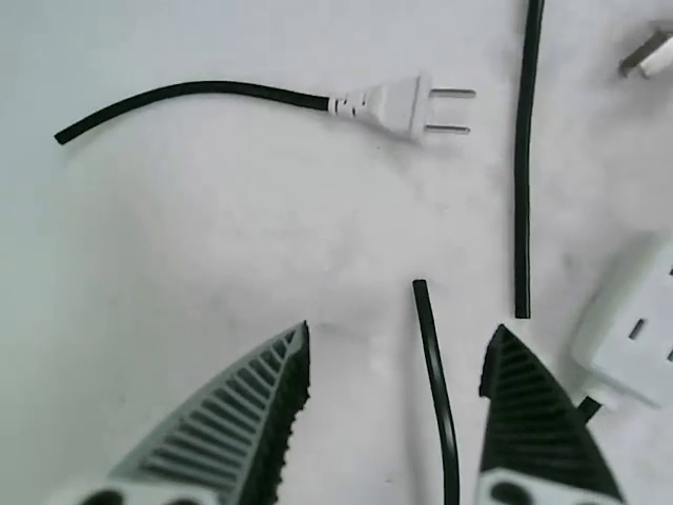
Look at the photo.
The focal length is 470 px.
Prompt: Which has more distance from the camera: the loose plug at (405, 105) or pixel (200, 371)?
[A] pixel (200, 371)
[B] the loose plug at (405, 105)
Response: A

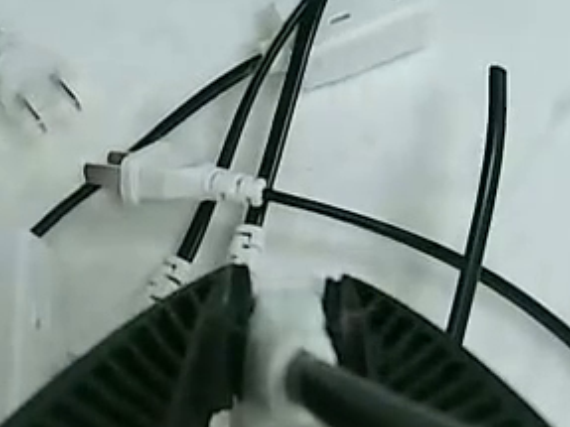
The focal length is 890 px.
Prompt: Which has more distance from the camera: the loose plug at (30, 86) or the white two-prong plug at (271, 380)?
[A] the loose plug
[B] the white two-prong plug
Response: A

